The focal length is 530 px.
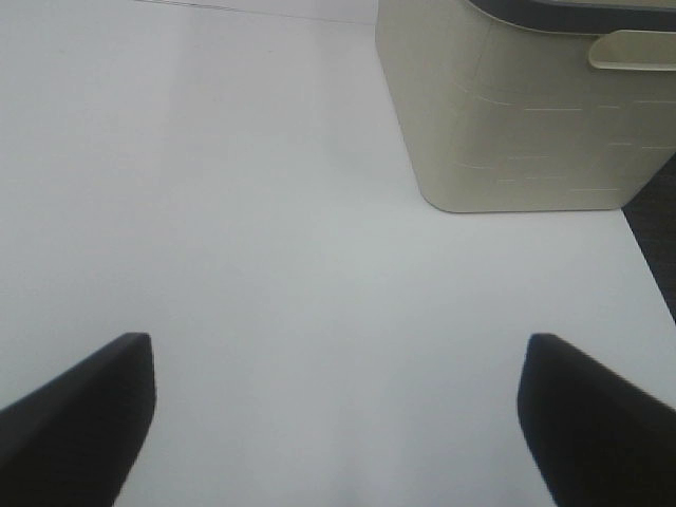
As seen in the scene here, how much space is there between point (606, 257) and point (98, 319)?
1.347ft

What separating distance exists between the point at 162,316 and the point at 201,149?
185 mm

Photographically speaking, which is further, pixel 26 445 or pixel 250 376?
pixel 250 376

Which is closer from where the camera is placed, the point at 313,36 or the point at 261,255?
the point at 261,255

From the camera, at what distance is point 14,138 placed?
0.494 meters

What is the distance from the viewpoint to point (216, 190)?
473mm

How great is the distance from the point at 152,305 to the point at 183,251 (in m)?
0.053

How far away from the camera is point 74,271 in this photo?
0.404 m

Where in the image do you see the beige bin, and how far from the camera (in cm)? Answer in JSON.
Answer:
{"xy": [518, 116], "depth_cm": 38.5}

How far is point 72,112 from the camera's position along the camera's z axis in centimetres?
52.4

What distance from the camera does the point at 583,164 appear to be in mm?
434

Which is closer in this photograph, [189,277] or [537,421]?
[537,421]

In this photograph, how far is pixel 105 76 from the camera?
56.6cm

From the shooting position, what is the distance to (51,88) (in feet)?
1.792

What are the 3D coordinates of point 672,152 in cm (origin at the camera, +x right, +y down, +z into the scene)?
(27.0, -6.7, 43.1)

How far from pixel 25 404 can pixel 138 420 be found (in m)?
0.029

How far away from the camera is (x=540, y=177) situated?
0.445m

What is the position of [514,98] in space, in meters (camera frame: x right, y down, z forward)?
(0.123, -0.095, 0.371)
